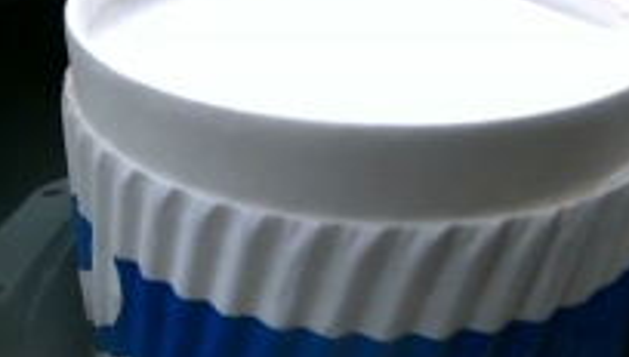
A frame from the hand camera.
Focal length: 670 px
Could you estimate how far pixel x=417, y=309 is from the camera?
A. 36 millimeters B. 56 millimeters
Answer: B
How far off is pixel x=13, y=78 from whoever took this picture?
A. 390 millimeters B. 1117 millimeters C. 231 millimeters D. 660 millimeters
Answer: B
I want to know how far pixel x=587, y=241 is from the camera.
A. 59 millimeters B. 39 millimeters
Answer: A
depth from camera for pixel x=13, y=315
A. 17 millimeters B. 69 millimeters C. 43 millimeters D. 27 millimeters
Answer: B
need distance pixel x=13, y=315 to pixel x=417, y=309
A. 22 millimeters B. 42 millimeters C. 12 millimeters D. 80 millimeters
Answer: B
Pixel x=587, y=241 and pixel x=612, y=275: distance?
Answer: 7 millimeters
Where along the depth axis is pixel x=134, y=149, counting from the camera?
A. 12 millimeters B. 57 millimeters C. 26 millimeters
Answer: B
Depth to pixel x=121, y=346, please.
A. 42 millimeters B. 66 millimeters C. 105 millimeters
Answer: B
